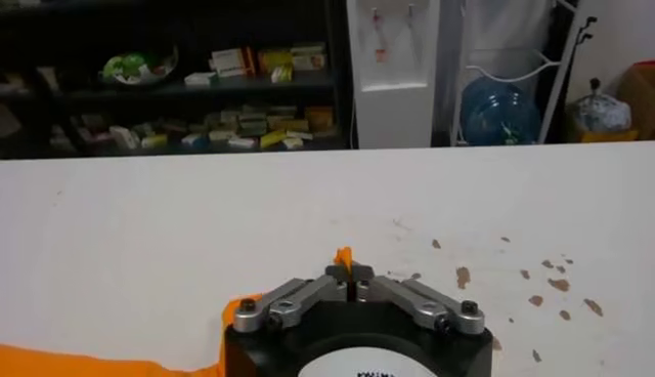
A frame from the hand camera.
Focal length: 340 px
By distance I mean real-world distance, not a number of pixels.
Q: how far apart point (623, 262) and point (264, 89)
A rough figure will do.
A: 1.4 m
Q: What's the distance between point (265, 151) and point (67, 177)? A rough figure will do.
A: 1.2 m
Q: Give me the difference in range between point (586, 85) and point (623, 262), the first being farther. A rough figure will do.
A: 1.3 m
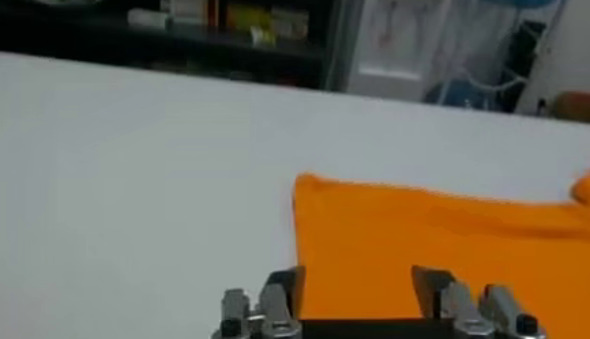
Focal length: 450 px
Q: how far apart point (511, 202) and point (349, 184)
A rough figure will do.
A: 0.2 m
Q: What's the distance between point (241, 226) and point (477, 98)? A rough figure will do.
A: 1.7 m
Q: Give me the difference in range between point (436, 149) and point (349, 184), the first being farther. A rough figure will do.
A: 0.1 m
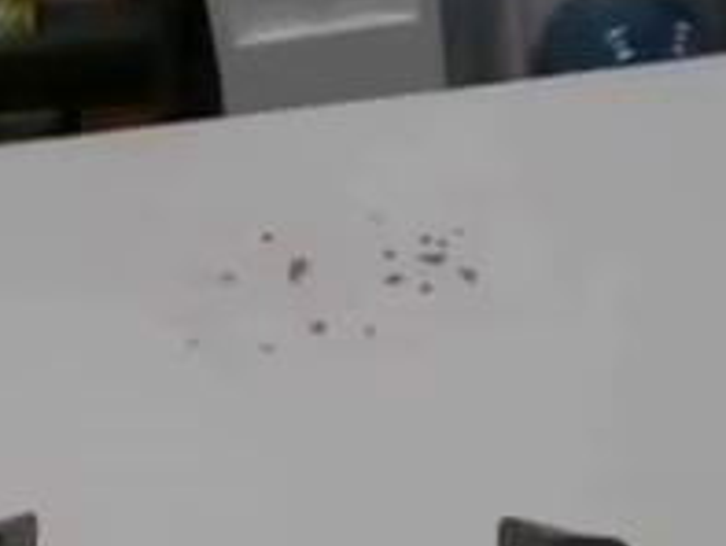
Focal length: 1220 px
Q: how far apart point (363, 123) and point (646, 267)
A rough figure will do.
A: 0.2 m
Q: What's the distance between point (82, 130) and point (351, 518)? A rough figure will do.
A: 1.7 m
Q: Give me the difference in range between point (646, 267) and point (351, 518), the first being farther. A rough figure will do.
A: 0.1 m
